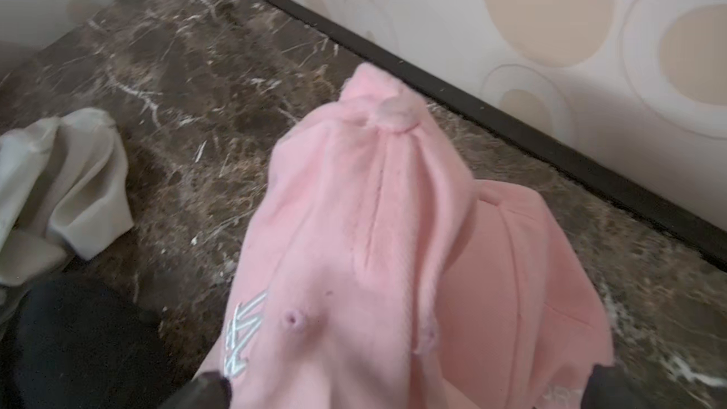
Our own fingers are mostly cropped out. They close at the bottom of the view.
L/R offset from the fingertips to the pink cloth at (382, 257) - Left by 0.8 cm
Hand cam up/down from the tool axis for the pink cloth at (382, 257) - Up
